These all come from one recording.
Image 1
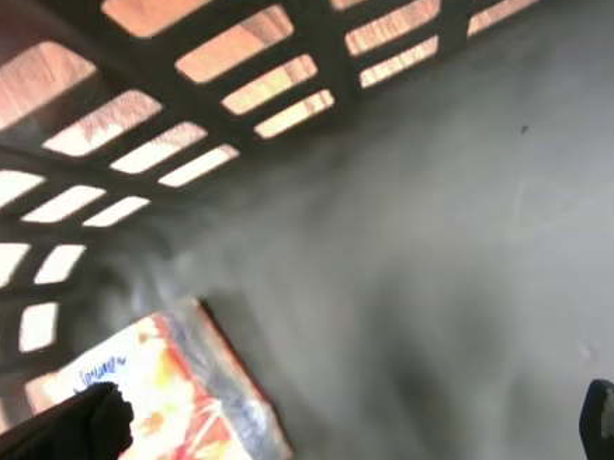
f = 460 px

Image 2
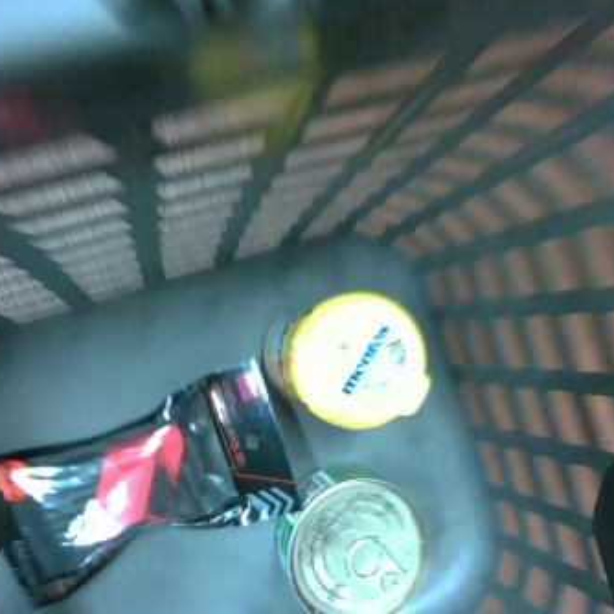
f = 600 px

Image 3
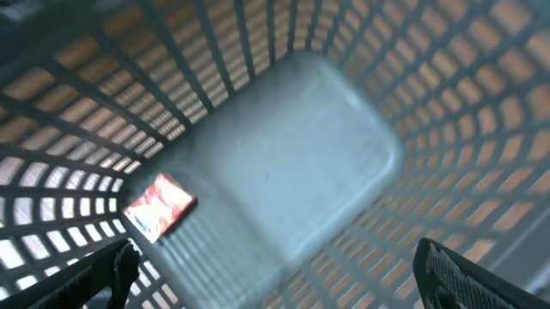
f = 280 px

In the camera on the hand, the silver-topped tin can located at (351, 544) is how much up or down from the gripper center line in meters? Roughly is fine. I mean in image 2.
Down by 0.19 m
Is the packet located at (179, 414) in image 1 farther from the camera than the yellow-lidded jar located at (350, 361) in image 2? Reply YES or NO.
NO
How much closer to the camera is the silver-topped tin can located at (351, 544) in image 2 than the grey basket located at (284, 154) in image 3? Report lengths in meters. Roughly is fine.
0.08 m
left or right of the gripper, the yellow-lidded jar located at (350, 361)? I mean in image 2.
Right
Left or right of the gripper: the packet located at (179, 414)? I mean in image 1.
Left
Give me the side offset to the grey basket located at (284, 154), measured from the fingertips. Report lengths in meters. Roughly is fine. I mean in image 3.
Right by 0.01 m
